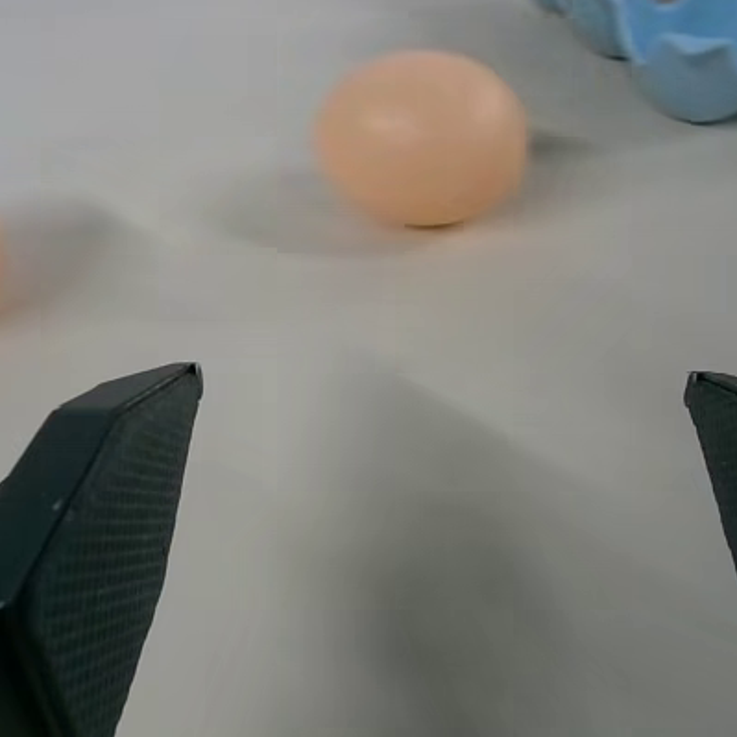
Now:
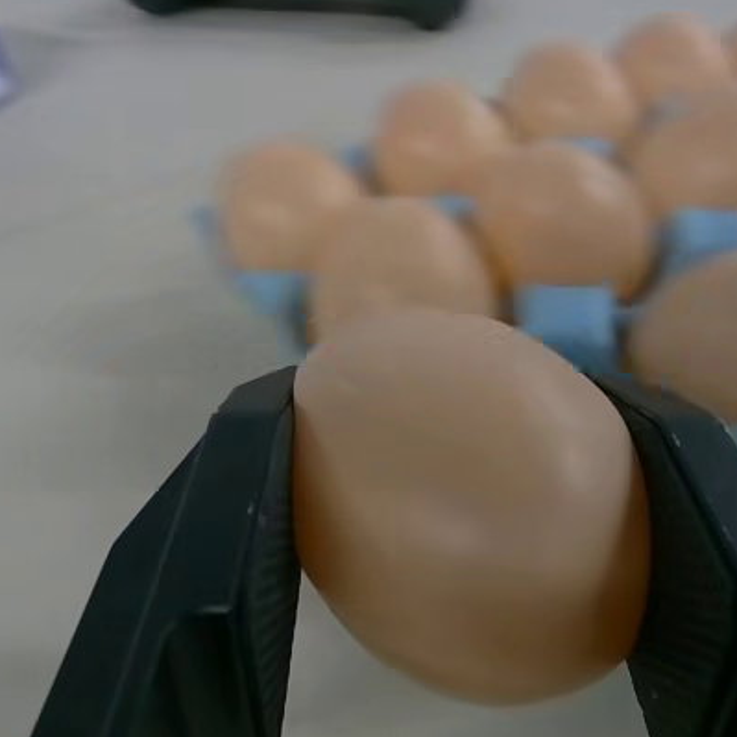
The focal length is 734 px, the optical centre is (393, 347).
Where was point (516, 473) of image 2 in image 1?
out of view
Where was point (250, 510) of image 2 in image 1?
on the gripper
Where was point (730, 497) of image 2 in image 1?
on the gripper
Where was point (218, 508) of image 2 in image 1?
on the gripper
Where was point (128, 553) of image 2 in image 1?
on the gripper
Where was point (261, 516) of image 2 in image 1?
on the gripper
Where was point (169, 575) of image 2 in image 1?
on the gripper
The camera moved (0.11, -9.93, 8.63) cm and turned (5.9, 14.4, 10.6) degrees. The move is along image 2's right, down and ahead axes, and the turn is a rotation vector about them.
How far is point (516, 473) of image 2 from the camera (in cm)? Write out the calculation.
Match in image 1: out of view, so can't triangulate
Estimated depth ≈ 7.0 cm
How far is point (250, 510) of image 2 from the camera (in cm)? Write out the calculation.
Match in image 1: it moves with the camera, so can't triangulate
Estimated depth ≈ 6.5 cm
